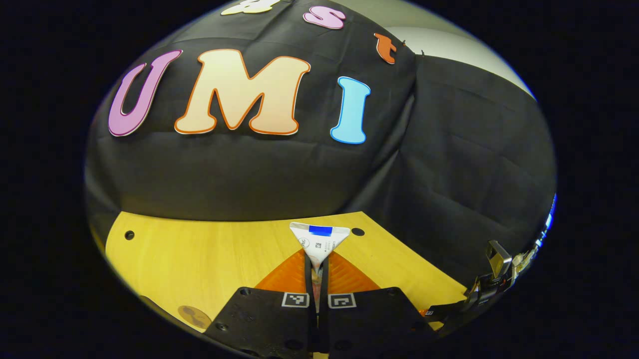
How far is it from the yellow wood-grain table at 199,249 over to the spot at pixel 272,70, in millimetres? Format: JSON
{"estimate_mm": 595}

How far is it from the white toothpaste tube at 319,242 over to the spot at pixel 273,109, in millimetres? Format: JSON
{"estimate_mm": 409}

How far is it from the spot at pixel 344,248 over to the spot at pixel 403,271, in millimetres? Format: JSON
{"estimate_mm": 230}

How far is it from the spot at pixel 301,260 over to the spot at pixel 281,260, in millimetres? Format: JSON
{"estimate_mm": 326}

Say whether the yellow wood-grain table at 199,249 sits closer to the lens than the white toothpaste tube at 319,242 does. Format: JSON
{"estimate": false}

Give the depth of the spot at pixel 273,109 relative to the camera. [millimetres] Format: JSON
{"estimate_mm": 389}

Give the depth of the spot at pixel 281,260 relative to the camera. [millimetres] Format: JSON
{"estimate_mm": 377}

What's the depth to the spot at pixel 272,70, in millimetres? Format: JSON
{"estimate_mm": 328}

